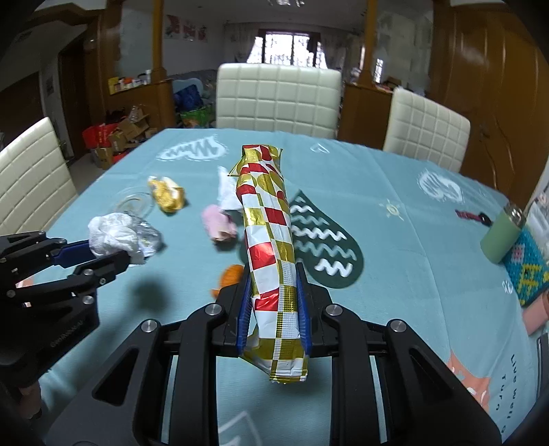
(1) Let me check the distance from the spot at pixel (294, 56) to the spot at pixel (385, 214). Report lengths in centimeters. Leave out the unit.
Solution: 583.9
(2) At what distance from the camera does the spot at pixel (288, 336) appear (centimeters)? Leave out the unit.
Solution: 8.4
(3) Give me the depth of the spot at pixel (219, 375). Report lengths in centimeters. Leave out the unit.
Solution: 13.4
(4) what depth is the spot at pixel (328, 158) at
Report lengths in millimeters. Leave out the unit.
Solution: 434
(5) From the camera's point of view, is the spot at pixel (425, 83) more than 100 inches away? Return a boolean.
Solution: False
